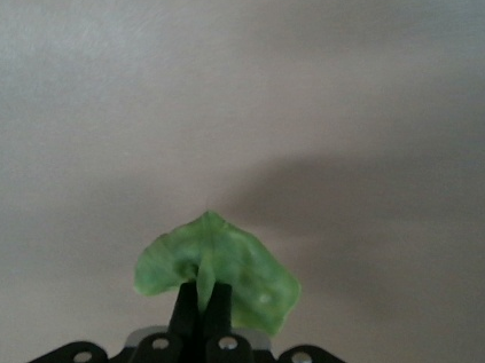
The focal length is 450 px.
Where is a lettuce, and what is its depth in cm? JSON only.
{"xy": [234, 270], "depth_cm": 15.1}
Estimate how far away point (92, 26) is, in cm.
24.6
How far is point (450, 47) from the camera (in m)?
0.237
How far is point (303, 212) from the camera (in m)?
0.265
